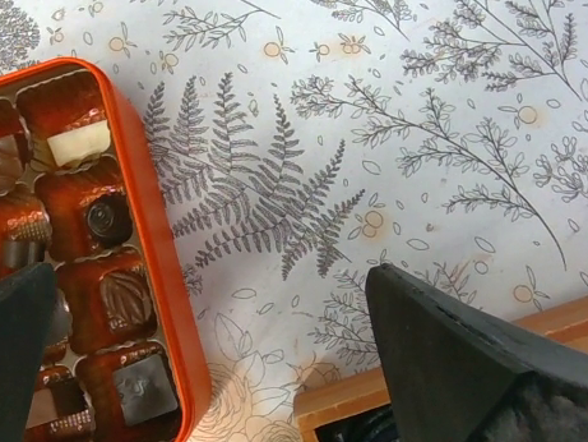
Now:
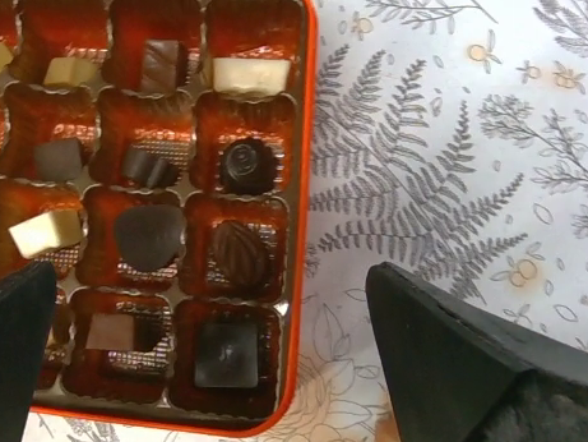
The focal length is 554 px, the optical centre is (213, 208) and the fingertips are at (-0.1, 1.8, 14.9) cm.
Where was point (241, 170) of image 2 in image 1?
[103, 226]
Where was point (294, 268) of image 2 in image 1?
[157, 301]
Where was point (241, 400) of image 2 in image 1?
[170, 423]
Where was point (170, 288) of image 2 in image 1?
[66, 354]
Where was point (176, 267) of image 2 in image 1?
[70, 333]
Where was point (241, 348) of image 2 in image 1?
[153, 378]
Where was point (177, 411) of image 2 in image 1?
out of view
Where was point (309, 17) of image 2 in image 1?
[101, 81]
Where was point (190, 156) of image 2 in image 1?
[50, 232]
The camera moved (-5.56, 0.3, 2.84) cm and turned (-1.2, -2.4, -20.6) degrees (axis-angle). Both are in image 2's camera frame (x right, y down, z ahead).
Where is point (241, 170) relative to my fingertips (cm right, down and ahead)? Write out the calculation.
In image 1: (103, 226)
Lens distortion: small
Corrected for the turn = (103, 226) rotated by (1.2, 2.4, 20.6) degrees = (129, 179)
Shift in x = 129 − 241 = -112 px
Pixels from centre = 129 − 213 = -84 px
Depth = (focal length × move right − pixels from centre × move ahead) ÷ shift = (554 × (-5.56) − (-84) × 2.84) ÷ (-112) = (-3080.24 − (-238.56)) ÷ (-112) = -2841.68 ÷ (-112) = 25.4 cm
Right of the camera = (x − centre x) × depth ÷ focal length = (241 − 213) × 25.4 ÷ 554 = 1.3 cm
Down from the camera = (y − centre y) × depth ÷ focal length = (170 − 208) × 25.4 ÷ 554 = -1.7 cm
From the fingertips = (right, down, depth) − fingertips = (1.3, -1.7, 25.4) − (-0.1, 1.8, 14.9) = (1.4, -3.5, 10.5) cm
Between the fingers? no
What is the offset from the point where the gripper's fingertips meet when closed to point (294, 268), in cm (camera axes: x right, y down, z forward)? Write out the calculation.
In image 1: (157, 301)
Lens distortion: small
Corrected for the turn = (157, 301) rotated by (1.2, 2.4, 20.6) degrees = (153, 268)
Shift in x = 153 − 294 = -141 px
Pixels from centre = 153 − 213 = -60 px
Depth = (focal length × move right − pixels from centre × move ahead) ÷ shift = (554 × (-5.56) − (-60) × 2.84) ÷ (-141) = (-3080.24 − (-170.4)) ÷ (-141) = -2909.84 ÷ (-141) = 20.6 cm
Right of the camera = (x − centre x) × depth ÷ focal length = (294 − 213) × 20.6 ÷ 554 = 3.0 cm
Down from the camera = (y − centre y) × depth ÷ focal length = (268 − 208) × 20.6 ÷ 554 = 2.2 cm
From the fingertips = (right, down, depth) − fingertips = (3.0, 2.2, 20.6) − (-0.1, 1.8, 14.9) = (3.1, 0.4, 5.7) cm
Between the fingers? no
